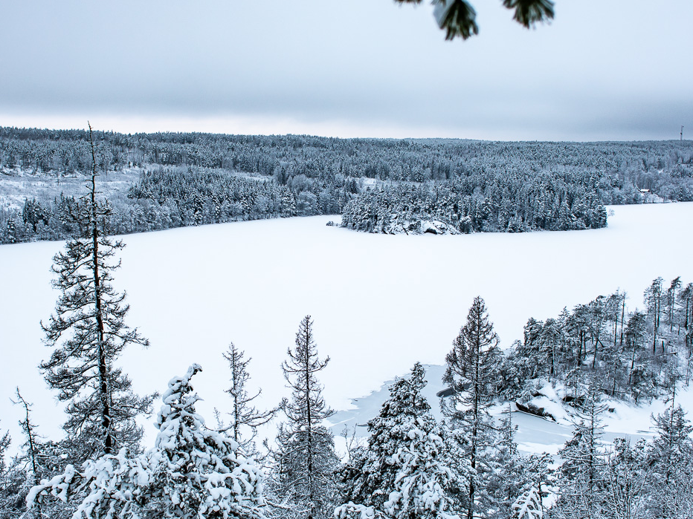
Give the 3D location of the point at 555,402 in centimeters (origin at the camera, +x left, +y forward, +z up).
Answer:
(-1689, 4190, -1165)

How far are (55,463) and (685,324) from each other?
66.6 metres

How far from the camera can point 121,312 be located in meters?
11.9

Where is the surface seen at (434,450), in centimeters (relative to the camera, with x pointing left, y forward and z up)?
(-167, 980, -370)

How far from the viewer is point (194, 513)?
507 centimetres

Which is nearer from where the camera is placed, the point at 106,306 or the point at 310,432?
the point at 106,306

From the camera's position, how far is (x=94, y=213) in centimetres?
1167

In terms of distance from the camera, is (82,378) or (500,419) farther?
(500,419)

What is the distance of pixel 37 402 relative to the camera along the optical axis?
34254mm

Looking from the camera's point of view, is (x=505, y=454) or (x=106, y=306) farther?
(x=505, y=454)

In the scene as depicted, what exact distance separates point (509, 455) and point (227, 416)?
58.1 feet

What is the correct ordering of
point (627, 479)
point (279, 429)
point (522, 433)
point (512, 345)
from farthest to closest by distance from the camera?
point (512, 345), point (522, 433), point (627, 479), point (279, 429)

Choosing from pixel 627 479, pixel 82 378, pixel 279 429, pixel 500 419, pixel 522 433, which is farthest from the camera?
pixel 522 433

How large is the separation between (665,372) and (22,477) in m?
51.7

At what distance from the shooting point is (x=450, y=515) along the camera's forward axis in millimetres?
9501

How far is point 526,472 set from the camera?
22.3m

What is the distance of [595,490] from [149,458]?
17871mm

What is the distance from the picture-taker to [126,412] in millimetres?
12098

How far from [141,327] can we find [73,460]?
40.7 metres

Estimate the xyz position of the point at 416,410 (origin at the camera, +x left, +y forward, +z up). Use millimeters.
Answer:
(-1369, 10214, -3068)

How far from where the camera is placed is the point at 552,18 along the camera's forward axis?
1.98 metres

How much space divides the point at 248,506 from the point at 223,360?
37.5 meters

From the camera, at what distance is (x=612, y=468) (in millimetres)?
18266
